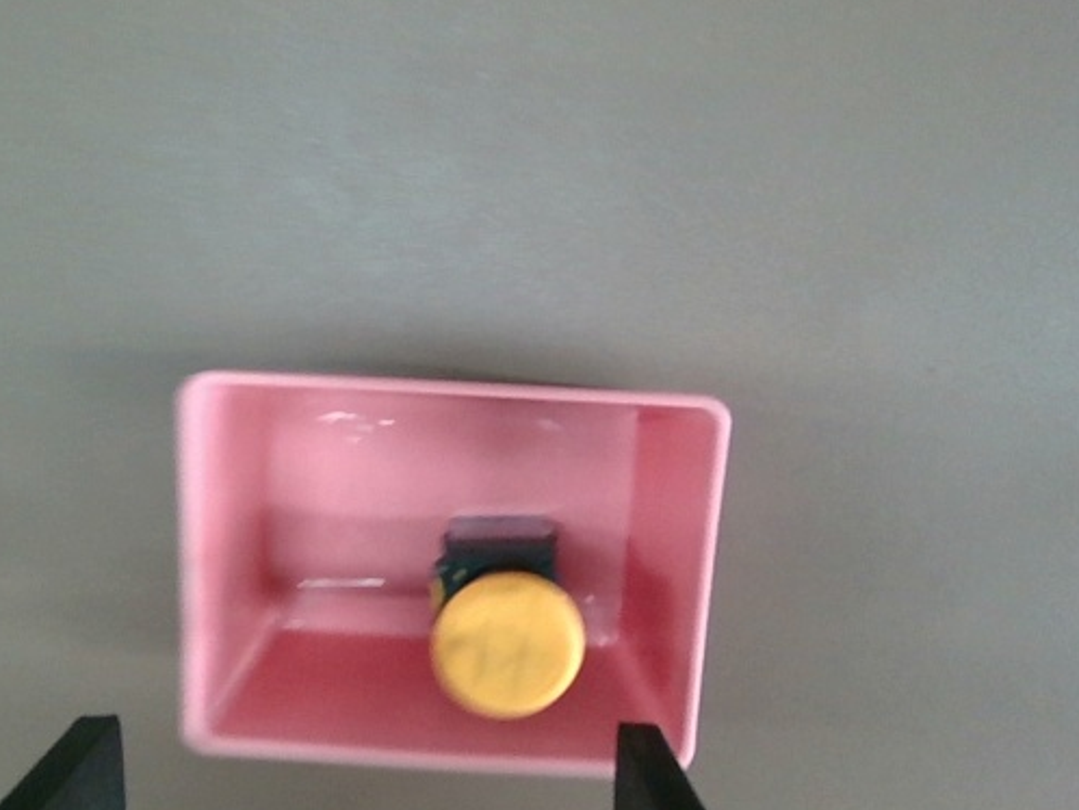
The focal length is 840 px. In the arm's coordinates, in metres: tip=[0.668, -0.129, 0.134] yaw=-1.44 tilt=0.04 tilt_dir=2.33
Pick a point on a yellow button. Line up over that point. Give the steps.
Yellow button: pixel (510, 635)
Going straight down, the gripper lands at: (410, 551)
Offset right in the picture ≈ 0.029 m
Offset up in the picture ≈ -0.001 m
Picture right, in the arm's axes = (cos(yaw), sin(yaw)) = (cos(-1.44), sin(-1.44)) = (0.130, -0.991)
Picture up, in the arm's axes = (-sin(yaw), cos(yaw)) = (0.991, 0.130)
Move = offset right · picture right + offset up · picture up = 0.029 · (0.130, -0.991) + (-0.001) · (0.991, 0.130) = (0.003, -0.029) m
Target = tip + move = (0.668, -0.129) + (0.003, -0.029) = (0.671, -0.158) m
Length of the move = √(0.003² + (-0.029)²) = 0.029 m
Already lined up (within 0.02 m)? 0.029 ≥ 0.02, so no
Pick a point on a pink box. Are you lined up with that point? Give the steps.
Pink box: pixel (323, 484)
Going straight down, the gripper lands at: (410, 551)
Offset right in the picture ≈ -0.031 m
Offset up in the picture ≈ 0.025 m
Picture right, in the arm's axes = (cos(yaw), sin(yaw)) = (cos(-1.44), sin(-1.44)) = (0.130, -0.991)
Picture up, in the arm's axes = (-sin(yaw), cos(yaw)) = (0.991, 0.130)
Move = offset right · picture right + offset up · picture up = -0.031 · (0.130, -0.991) + 0.025 · (0.991, 0.130) = (0.021, 0.034) m
Target = tip + move = (0.668, -0.129) + (0.021, 0.034) = (0.689, -0.095) m
Length of the move = √(0.021² + 0.034²) = 0.040 m
Lined up (within 0.02 m)? 0.040 ≥ 0.02, so no
